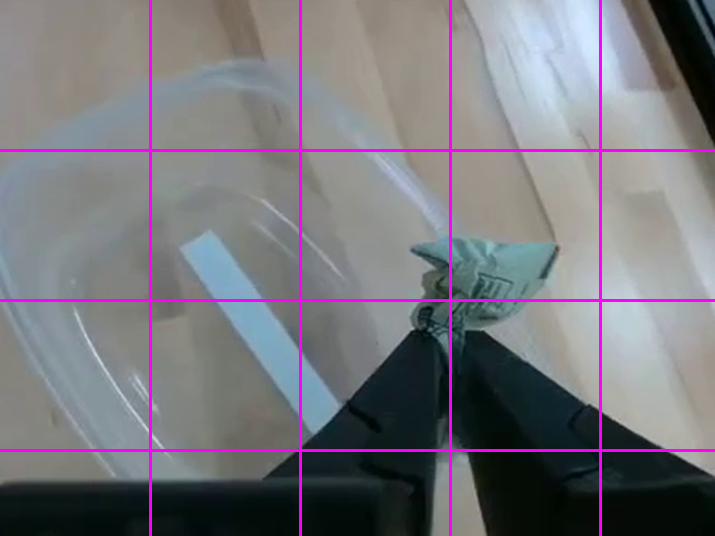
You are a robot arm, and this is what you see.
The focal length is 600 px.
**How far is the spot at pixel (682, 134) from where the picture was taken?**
11.3 in, roughly.

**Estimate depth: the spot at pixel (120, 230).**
It's roughly 7.0 in from the lens.

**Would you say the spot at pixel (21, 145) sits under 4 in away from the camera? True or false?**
false

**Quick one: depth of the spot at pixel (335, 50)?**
Roughly 9.0 in.

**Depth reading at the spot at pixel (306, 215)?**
Depth: 7.9 in.

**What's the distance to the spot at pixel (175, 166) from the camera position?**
The spot at pixel (175, 166) sits about 7.5 in away.

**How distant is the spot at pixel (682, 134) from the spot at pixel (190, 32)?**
My estimate is 9.2 in.

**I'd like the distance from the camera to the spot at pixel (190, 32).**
Maybe 8.3 in.

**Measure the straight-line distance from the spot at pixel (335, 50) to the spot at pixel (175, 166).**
roughly 3.1 in

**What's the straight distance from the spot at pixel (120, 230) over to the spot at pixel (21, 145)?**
Approximately 1.4 in.

